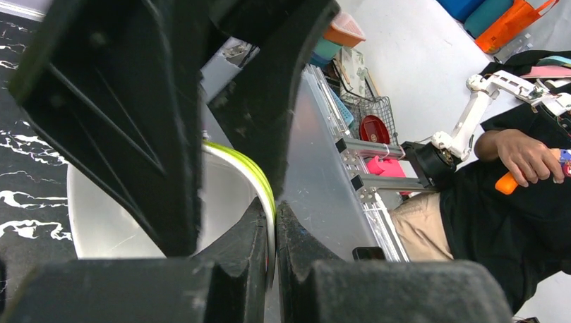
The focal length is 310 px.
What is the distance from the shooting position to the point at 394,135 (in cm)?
225.4

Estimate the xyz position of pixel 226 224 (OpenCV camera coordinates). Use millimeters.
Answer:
(-29, 31, 149)

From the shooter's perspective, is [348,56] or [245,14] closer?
[245,14]

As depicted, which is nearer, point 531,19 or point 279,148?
point 279,148

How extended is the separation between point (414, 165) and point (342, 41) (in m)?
1.476

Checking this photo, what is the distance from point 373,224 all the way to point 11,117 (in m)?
0.674

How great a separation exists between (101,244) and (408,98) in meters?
2.452

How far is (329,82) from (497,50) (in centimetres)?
109.3

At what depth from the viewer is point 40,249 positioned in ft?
1.102

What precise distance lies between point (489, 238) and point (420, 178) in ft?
0.755

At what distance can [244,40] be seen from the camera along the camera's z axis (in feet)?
0.535

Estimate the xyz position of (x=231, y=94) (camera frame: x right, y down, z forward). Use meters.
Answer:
(-0.034, -0.042, 0.193)

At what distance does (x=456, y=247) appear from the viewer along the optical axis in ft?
2.559

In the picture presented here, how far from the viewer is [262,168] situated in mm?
192

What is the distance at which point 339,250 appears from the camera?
1.938 ft

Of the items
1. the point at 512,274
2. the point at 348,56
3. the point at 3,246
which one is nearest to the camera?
the point at 3,246

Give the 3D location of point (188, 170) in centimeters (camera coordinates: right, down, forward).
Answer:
(-3.2, 0.3, 10.0)

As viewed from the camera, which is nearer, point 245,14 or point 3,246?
point 245,14

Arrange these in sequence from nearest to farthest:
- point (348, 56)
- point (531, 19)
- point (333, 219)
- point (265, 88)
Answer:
1. point (265, 88)
2. point (333, 219)
3. point (531, 19)
4. point (348, 56)

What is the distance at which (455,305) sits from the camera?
0.102 ft

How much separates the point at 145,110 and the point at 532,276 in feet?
3.332

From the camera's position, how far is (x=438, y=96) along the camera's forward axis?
7.054 ft

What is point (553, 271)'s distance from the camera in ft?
2.600
